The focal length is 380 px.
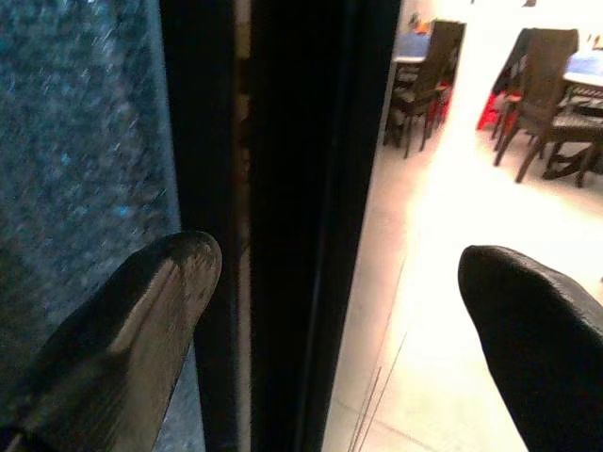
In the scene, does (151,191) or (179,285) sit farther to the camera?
(151,191)

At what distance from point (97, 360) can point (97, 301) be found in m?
0.011

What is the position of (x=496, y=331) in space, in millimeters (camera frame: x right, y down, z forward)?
(43, 24, 85)

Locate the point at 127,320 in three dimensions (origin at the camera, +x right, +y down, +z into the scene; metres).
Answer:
(-0.027, 0.015, 0.060)

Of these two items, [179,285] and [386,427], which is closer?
[179,285]

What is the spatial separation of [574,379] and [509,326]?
18mm

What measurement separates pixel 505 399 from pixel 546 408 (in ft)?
0.040

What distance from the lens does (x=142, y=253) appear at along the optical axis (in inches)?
2.99

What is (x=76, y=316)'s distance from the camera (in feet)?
0.199

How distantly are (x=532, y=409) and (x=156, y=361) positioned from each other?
70 millimetres

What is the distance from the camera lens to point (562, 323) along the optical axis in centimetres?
6.6

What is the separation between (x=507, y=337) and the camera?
0.263ft

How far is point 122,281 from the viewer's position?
6.7 centimetres

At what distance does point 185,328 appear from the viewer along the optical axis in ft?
0.265

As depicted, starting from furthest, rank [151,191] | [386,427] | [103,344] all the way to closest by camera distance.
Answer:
[386,427] > [151,191] > [103,344]

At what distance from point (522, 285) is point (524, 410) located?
0.024 meters

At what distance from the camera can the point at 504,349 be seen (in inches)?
3.19

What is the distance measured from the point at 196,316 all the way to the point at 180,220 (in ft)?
0.166

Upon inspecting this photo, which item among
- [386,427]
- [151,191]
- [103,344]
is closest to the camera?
[103,344]

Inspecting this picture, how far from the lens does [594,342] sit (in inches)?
2.36

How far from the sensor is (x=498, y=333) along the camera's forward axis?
0.273ft

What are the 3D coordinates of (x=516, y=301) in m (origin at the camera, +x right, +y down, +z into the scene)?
(0.045, 0.016, 0.078)
